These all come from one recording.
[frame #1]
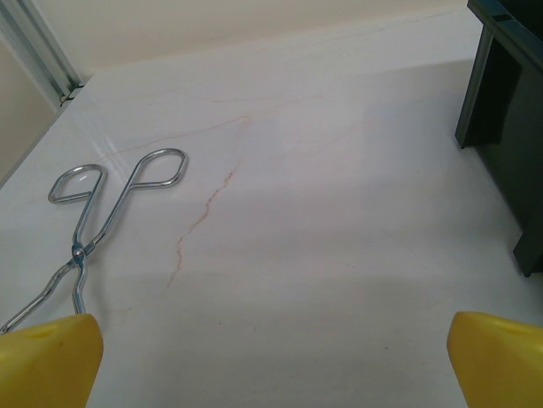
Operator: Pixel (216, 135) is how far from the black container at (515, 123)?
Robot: 0.201 meters.
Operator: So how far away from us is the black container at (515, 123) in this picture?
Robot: 0.171 meters.
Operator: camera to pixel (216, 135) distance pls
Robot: 0.284 meters.
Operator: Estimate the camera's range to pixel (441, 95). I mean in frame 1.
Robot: 0.265 meters.
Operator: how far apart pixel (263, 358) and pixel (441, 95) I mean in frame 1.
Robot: 0.229 meters.
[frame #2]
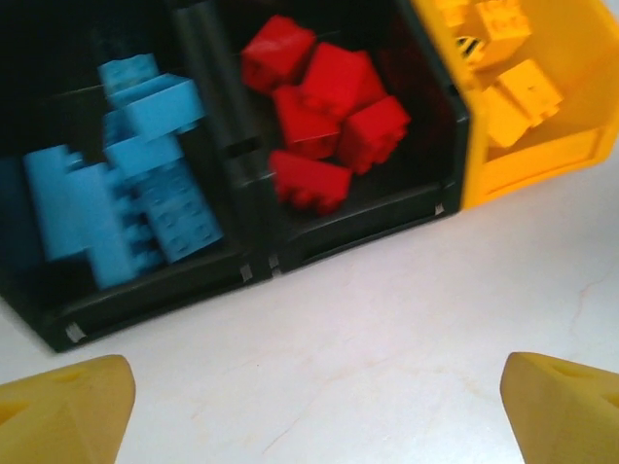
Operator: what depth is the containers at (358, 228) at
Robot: 0.219 meters.
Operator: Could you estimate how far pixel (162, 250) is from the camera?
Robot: 0.223 meters.
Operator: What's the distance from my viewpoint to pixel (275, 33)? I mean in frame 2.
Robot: 0.250 meters.
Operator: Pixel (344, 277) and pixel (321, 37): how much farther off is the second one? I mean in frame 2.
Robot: 0.043 meters.
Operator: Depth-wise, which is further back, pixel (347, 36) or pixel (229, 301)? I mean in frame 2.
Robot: Pixel (347, 36).
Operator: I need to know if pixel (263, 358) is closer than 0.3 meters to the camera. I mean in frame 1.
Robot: Yep.
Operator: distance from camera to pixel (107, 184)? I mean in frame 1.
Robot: 0.268 meters.
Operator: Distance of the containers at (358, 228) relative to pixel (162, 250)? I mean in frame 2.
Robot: 0.115 meters.
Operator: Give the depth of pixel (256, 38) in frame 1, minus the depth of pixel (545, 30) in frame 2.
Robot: 0.140 meters.
